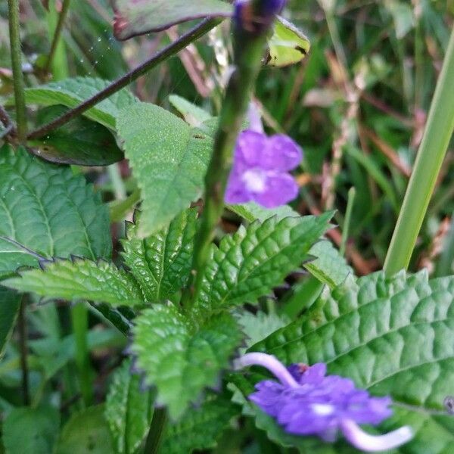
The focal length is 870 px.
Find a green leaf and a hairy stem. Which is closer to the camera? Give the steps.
Green leaf: at (80, 282), depth ~ 17.7 cm
Hairy stem: at (129, 76), depth ~ 19.7 cm
Comparison: 17.7 < 19.7
Closer: green leaf
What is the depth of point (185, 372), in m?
0.154
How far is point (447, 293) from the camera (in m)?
0.183
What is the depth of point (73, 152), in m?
0.226
